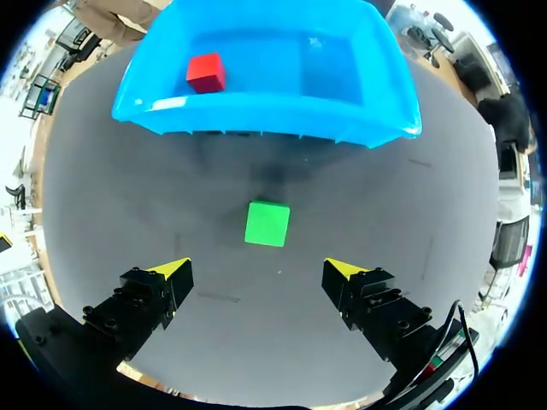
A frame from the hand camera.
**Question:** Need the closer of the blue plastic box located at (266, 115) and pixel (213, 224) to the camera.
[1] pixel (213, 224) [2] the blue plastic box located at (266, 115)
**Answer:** 2

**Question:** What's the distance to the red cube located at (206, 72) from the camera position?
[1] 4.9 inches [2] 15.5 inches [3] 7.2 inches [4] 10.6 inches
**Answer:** 1

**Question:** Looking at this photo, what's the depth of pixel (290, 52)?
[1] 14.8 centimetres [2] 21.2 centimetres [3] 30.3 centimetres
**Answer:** 1

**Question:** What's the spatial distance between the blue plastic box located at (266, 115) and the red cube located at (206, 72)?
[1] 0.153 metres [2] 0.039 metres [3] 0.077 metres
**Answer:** 3

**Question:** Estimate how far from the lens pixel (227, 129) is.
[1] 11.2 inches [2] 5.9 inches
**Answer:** 2

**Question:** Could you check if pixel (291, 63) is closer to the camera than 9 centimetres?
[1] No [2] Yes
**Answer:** 1

